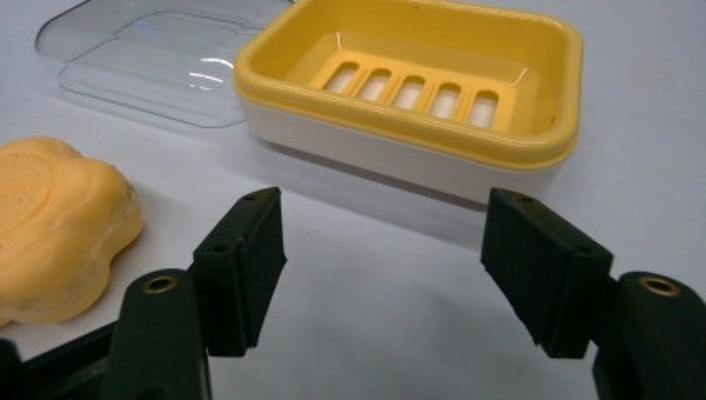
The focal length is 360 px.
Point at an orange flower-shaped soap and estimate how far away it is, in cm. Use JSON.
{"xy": [57, 229], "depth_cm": 10.2}
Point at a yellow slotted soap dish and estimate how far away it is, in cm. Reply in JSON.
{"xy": [417, 82], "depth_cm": 17.9}
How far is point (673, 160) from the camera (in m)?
0.15
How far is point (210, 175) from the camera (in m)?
0.15
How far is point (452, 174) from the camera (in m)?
0.12
